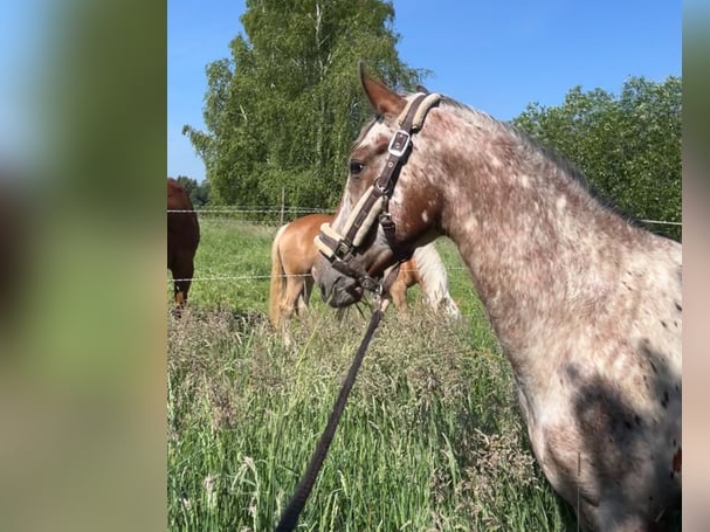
**Verify: width of the leather halter > 0.087 metres? (Y/N)**
Y.

**What's your best estimate of how long the leather halter is?**
About 0.56 metres, I think.

**Estimate depth: the leather halter.**
Roughly 2.05 metres from the viewpoint.

